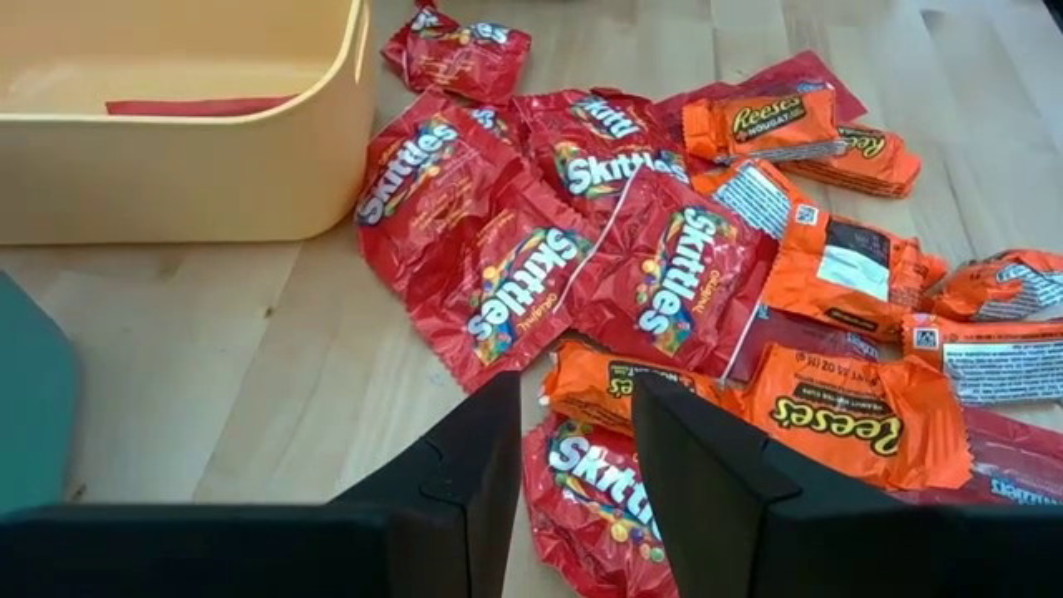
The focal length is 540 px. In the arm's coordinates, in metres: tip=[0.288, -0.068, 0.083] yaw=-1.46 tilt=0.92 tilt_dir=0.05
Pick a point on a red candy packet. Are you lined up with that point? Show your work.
Red candy packet: pixel (467, 58)
Spot straight below the gripper: (550, 495)
Gap right in the image ≈ -0.042 m
Gap up in the image ≈ 0.221 m
Image right, in the arm's axes = (cos(yaw), sin(yaw)) = (cos(-1.46), sin(-1.46)) = (0.111, -0.994)
Image up, in the arm's axes = (-sin(yaw), cos(yaw)) = (0.994, 0.111)
Move = gap right × image right + gap up × image up = -0.042 × (0.111, -0.994) + 0.221 × (0.994, 0.111) = (0.215, 0.066) m
New position = tip + move = (0.288, -0.068) + (0.215, 0.066) = (0.503, -0.002) m
Length of the move = √(0.215² + 0.066²) = 0.225 m
Lined up (within 0.02 m)? 0.225 ≥ 0.02, so no
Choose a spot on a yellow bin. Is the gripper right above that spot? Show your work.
Yellow bin: pixel (112, 180)
Spot straight below the gripper: (550, 495)
Gap right in the image ≈ -0.153 m
Gap up in the image ≈ 0.091 m
Image right, in the arm's axes = (cos(yaw), sin(yaw)) = (cos(-1.46), sin(-1.46)) = (0.111, -0.994)
Image up, in the arm's axes = (-sin(yaw), cos(yaw)) = (0.994, 0.111)
Move = gap right × image right + gap up × image up = -0.153 × (0.111, -0.994) + 0.091 × (0.994, 0.111) = (0.073, 0.162) m
New position = tip + move = (0.288, -0.068) + (0.073, 0.162) = (0.361, 0.094) m
Length of the move = √(0.073² + 0.162²) = 0.178 m
Lined up (within 0.02 m)? 0.178 ≥ 0.02, so no
